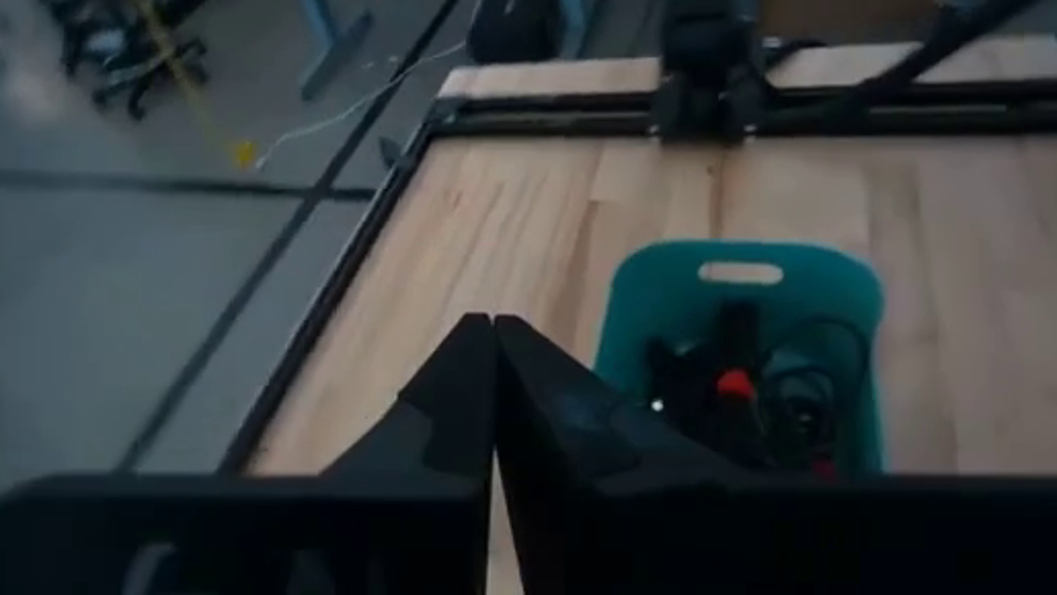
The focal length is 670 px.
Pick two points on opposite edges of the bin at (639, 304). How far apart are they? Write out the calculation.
Real size ~ 19.2 cm
Edge pixels: (598, 351), (873, 360)
Size in pixels = sqrt((873 - 598)**2 + (360 - 351)**2) = 275 px
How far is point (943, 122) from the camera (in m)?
0.71
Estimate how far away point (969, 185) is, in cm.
65.5
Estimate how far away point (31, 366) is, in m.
2.25
